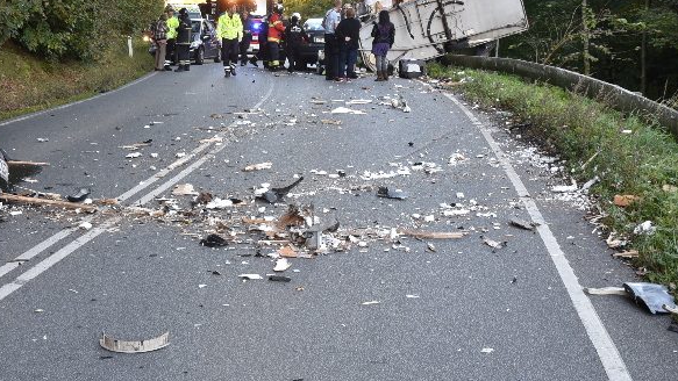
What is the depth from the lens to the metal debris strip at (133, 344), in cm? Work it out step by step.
Edge pixels: (99, 344), (169, 342)
Physical size across the line of sight ≈ 39.8 cm
Apparent size = sqrt((169 - 99)^2 + (344 - 342)^2) = 70 px
Focal length ≈ 830 px
Distance from the camera = focal length * physical size / apparent size = 830 * 39.8 / 70 = 471.9 cm
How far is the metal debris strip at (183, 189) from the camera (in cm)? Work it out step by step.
Edge pixels: (172, 193), (198, 192)
Physical size across the line of sight ≈ 27.5 cm
Apparent size = sqrt((198 - 172)^2 + (193 - 192)^2) = 26 px
Distance from the camera = focal length * physical size / apparent size = 830 * 27.5 / 26 = 877.9 cm
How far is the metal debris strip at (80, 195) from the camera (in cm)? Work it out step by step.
Edge pixels: (68, 201), (90, 189)
Physical size across the line of sight ≈ 24.8 cm
Apparent size = sqrt((90 - 68)^2 + (201 - 189)^2) = 25 px
Distance from the camera = focal length * physical size / apparent size = 830 * 24.8 / 25 = 823.4 cm
